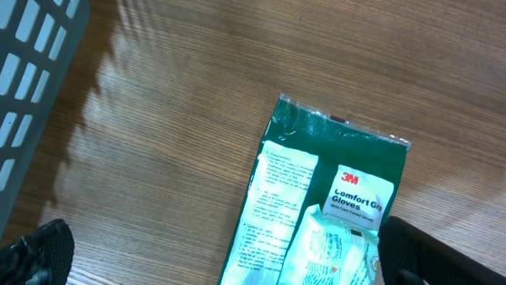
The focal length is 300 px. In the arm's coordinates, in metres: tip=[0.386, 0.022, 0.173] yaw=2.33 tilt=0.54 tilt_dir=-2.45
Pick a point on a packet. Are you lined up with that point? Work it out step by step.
Packet: at (329, 162)
Where the gripper would land: (218, 183)
Gap right in the image ≈ 0.103 m
Gap up in the image ≈ 0.020 m
Image right, in the arm's axes = (cos(yaw), sin(yaw)) = (cos(2.33), sin(2.33)) = (-0.688, 0.725)
Image up, in the arm's axes = (-sin(yaw), cos(yaw)) = (-0.725, -0.688)
Move = gap right × image right + gap up × image up = 0.103 × (-0.688, 0.725) + 0.020 × (-0.725, -0.688) = (-0.085, 0.061) m
New position = tip + move = (0.386, 0.022) + (-0.085, 0.061) = (0.301, 0.083) m
Distance to move = √((-0.085)² + 0.061²) = 0.105 m
Lined up (within 0.02 m)? 0.105 ≥ 0.02, so no
